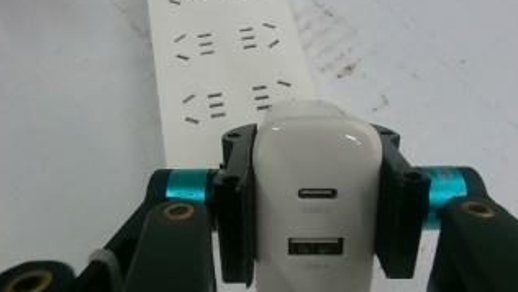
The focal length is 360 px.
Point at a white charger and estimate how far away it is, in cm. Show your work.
Position in the image: (313, 215)
Edge pixels: (258, 207), (376, 207)
Size in pixels = 376 - 258 = 118 px
Actual size ≈ 3.2 cm
Depth = focal length · actual size / size in pixels = 360 · 3.2 / 118 = 9.8 cm
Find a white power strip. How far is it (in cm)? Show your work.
Position in the image: (230, 68)
Edge pixels: (155, 75), (304, 58)
Size in pixels = √((304 - 155)² + (75 - 58)²) = 150 px
Actual size ≈ 8.6 cm
Depth = focal length · actual size / size in pixels = 360 · 8.6 / 150 = 20.6 cm
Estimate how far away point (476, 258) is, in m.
0.060
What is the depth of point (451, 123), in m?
0.233
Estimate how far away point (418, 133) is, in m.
0.229
